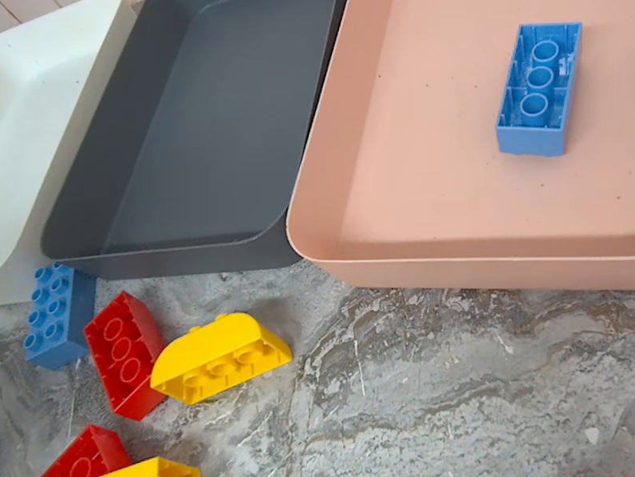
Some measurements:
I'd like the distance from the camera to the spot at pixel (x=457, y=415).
23 centimetres
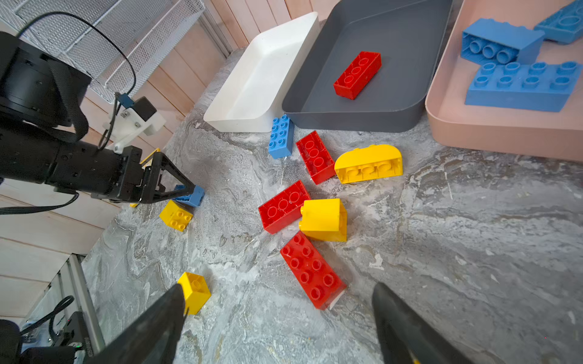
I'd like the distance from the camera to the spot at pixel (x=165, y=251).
34 centimetres
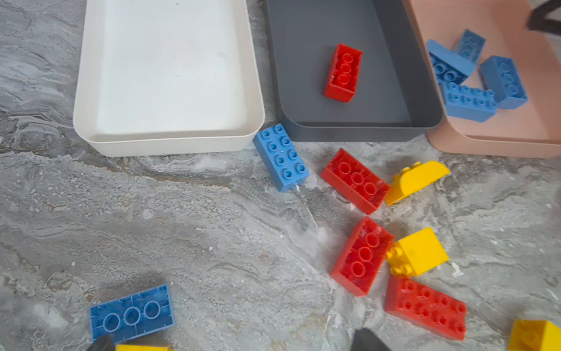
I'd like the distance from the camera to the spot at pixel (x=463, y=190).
38 centimetres
